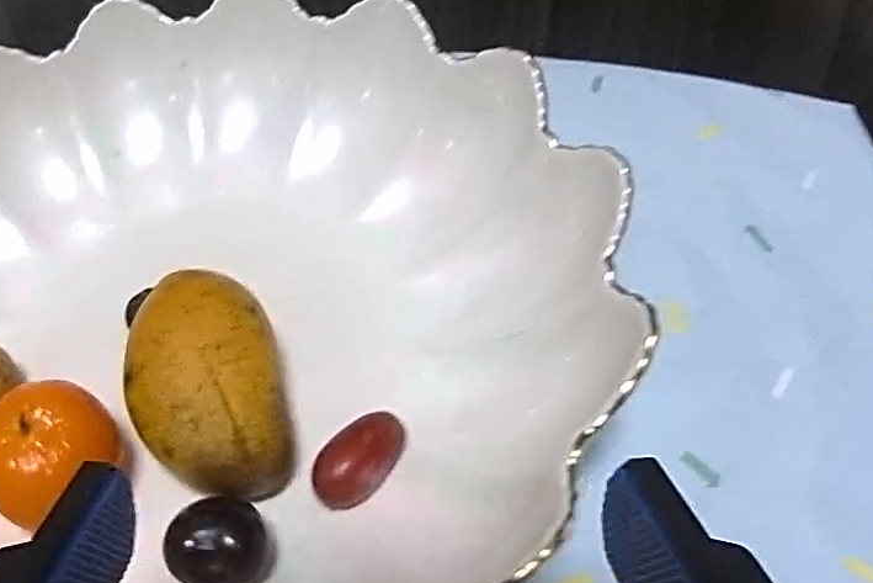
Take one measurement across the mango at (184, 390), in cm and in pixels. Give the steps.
True size ~ 4.7 cm
Edge pixels: (126, 401), (281, 373)
Size in pixels = sqrt((281 - 126)**2 + (401 - 373)**2) = 158 px
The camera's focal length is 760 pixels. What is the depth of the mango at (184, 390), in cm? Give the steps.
Depth = focal length * true size / size in pixels = 760 * 4.7 / 158 = 22.6 cm
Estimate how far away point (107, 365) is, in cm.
25.6
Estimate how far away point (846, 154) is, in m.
0.31
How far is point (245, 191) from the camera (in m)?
0.31
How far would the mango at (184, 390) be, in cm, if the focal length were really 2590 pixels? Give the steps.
Depth = focal length * true size / size in pixels = 2590 * 4.7 / 158 = 77.0 cm
